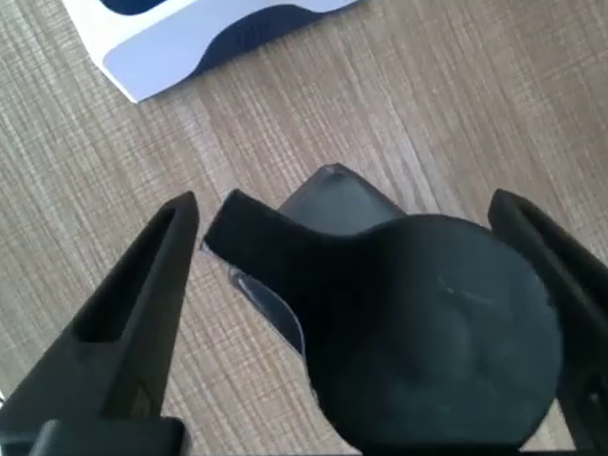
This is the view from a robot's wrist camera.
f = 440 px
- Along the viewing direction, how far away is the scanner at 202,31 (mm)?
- I'd say 132 millimetres.
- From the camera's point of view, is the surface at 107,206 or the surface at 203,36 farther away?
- The surface at 107,206, it's more distant.
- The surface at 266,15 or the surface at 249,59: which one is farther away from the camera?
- It would be the surface at 249,59.
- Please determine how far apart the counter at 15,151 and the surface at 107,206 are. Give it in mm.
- 41 millimetres
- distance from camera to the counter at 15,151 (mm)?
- Close to 172 millimetres.
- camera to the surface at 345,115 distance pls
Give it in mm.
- The surface at 345,115 sits about 175 millimetres away.
